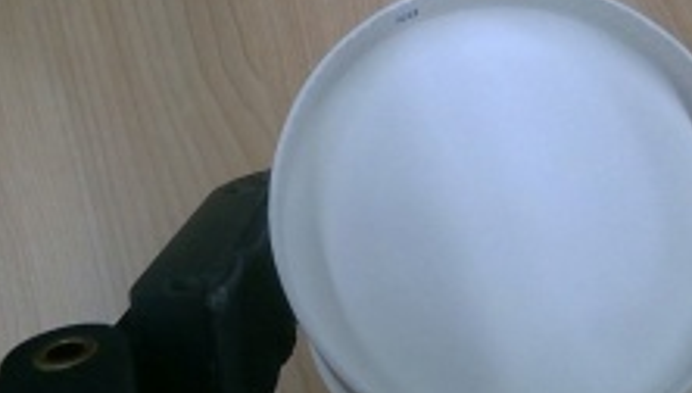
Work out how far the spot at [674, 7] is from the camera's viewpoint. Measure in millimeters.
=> Approximately 267mm.
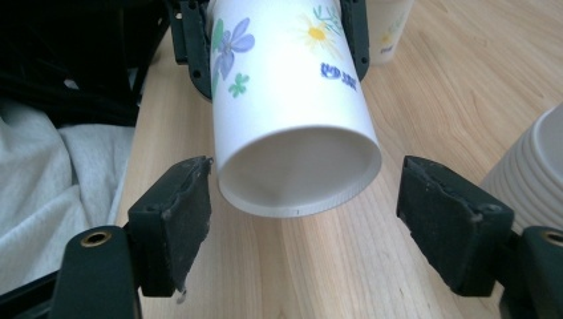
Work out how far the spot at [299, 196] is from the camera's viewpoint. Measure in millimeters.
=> Approximately 125mm.
